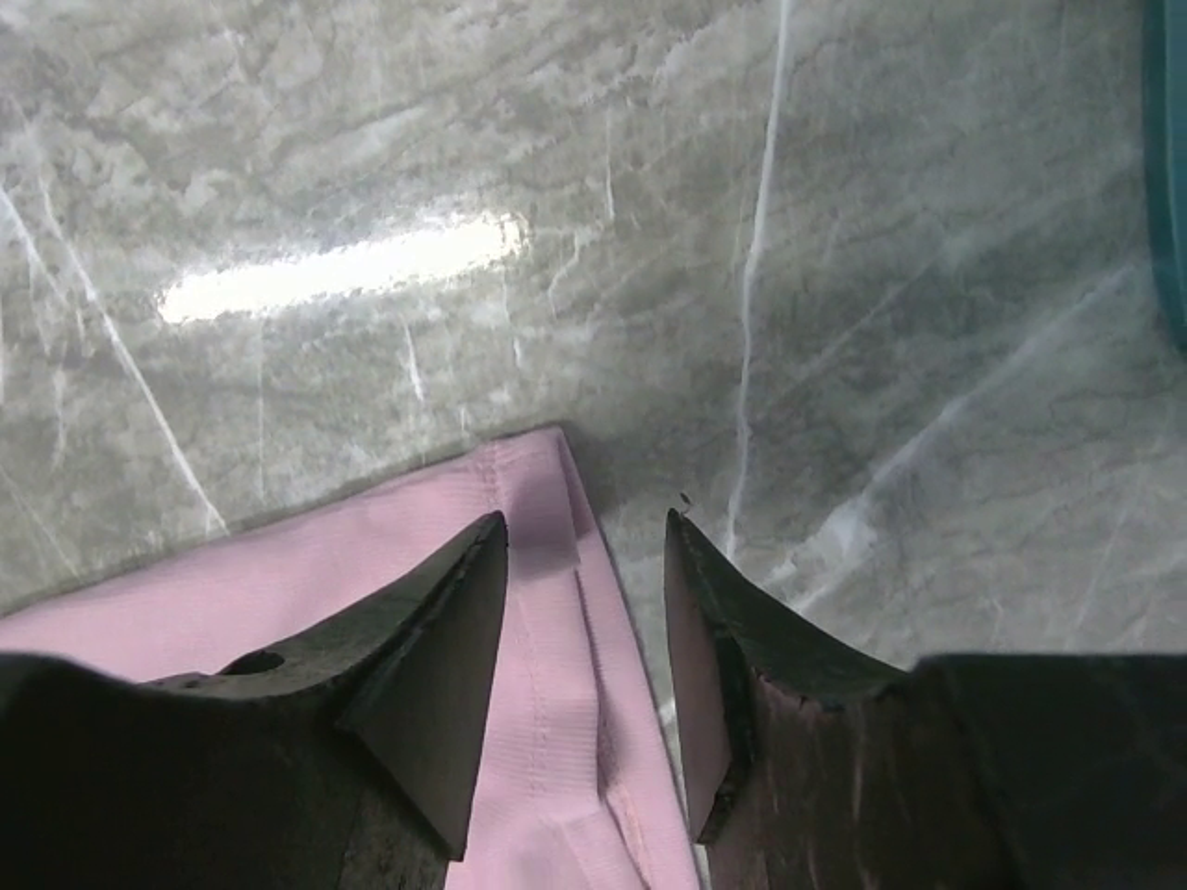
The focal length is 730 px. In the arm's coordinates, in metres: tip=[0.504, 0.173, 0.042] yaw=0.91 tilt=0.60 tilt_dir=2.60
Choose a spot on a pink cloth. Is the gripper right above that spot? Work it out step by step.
Pink cloth: pixel (575, 801)
Going straight down, the gripper lands at: (595, 490)
Offset right in the image ≈ -0.006 m
Offset up in the image ≈ -0.092 m
Image right, in the arm's axes = (cos(yaw), sin(yaw)) = (cos(0.91), sin(0.91)) = (0.614, 0.790)
Image up, in the arm's axes = (-sin(yaw), cos(yaw)) = (-0.790, 0.614)
Move = offset right * image right + offset up * image up = -0.006 * (0.614, 0.790) + (-0.092) * (-0.790, 0.614) = (0.069, -0.061) m
Target = tip + move = (0.504, 0.173) + (0.069, -0.061) = (0.573, 0.112) m
Distance to move = sqrt(0.069^2 + (-0.061)^2) = 0.092 m
Lined up (within 0.02 m)? 0.092 >= 0.02, so no
